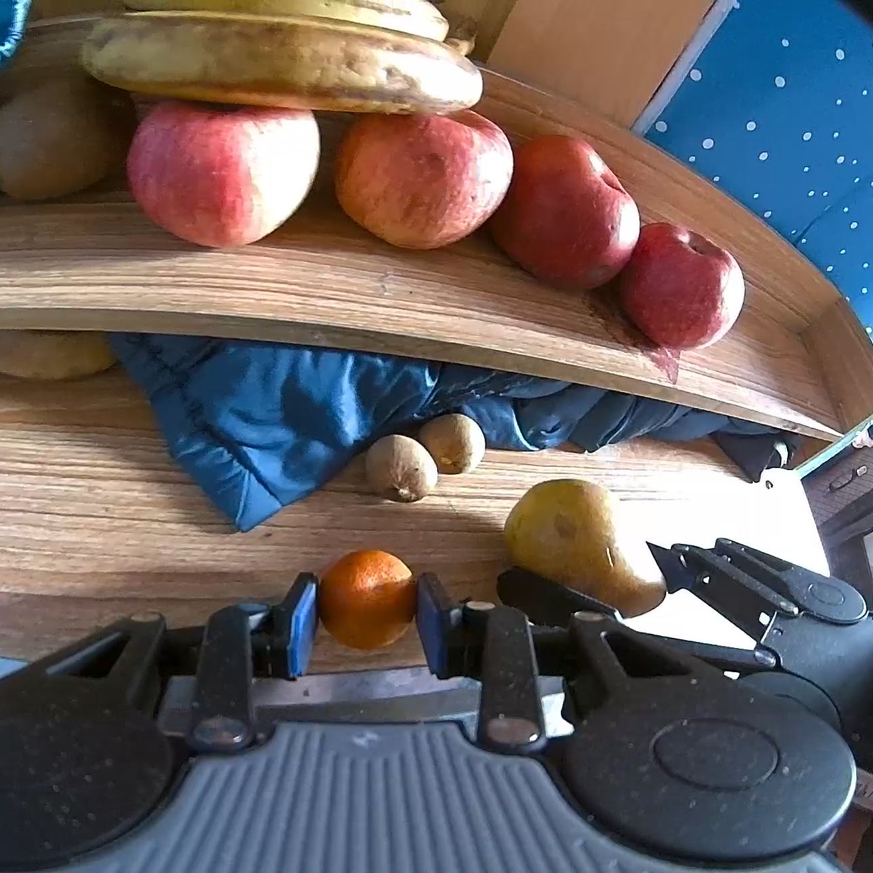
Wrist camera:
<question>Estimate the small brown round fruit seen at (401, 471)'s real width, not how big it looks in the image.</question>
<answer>2.8 cm, roughly.</answer>
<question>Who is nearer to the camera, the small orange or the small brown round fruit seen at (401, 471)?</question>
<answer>The small orange is in front.</answer>
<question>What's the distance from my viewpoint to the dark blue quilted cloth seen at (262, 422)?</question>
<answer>About 18.2 cm from the camera.</answer>
